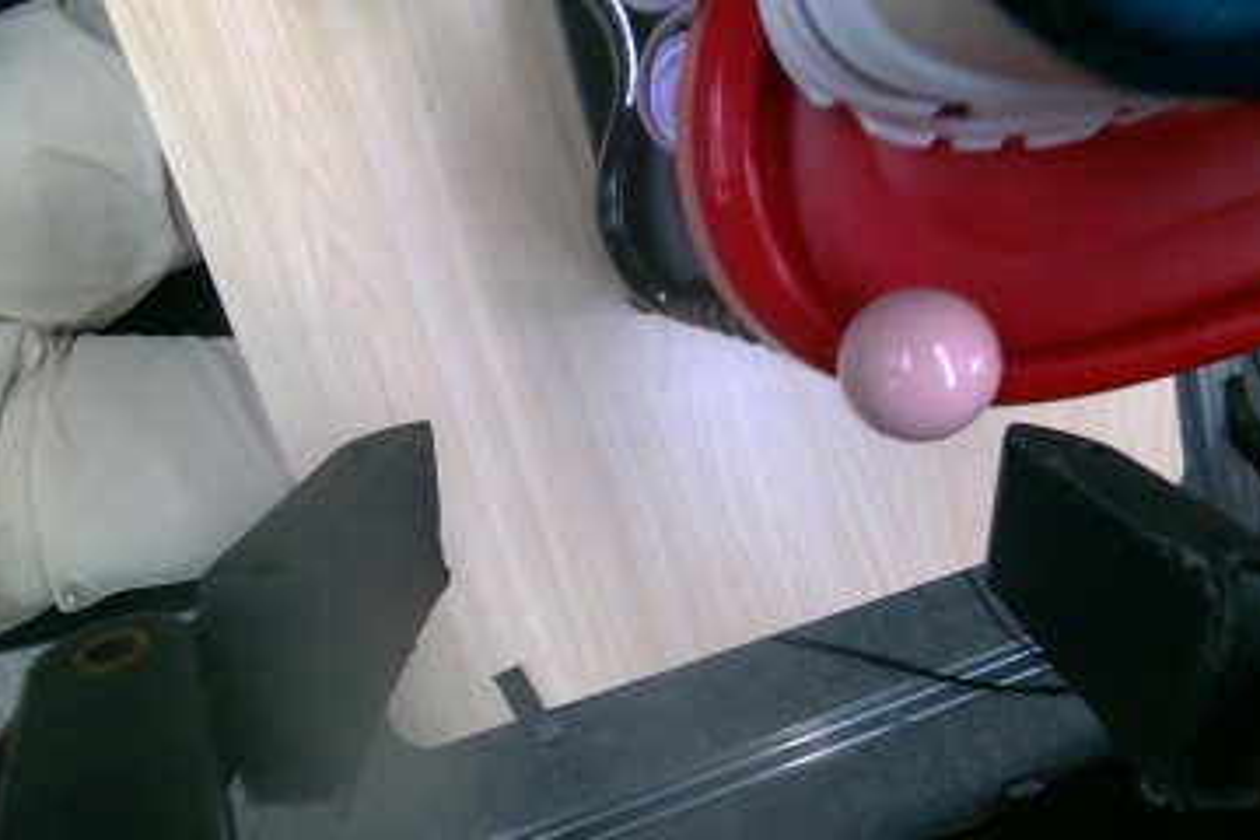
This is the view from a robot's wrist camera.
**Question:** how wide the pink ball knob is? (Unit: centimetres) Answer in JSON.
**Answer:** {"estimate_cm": 3.0}

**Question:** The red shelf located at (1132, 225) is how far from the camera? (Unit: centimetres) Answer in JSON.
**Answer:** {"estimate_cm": 16.1}

